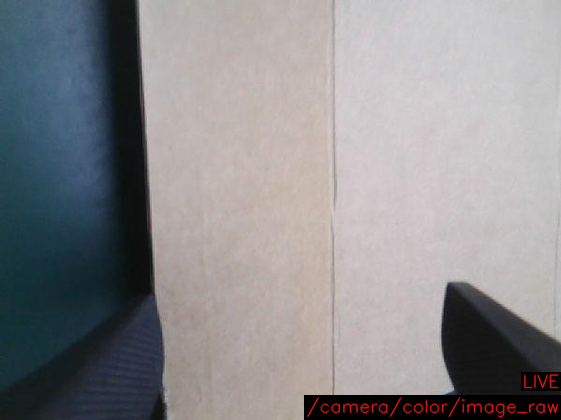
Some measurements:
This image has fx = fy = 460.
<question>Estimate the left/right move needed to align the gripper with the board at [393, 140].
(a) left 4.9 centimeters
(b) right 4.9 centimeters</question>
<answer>(b) right 4.9 centimeters</answer>
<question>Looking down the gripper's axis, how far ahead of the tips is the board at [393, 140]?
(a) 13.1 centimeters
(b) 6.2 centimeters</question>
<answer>(a) 13.1 centimeters</answer>
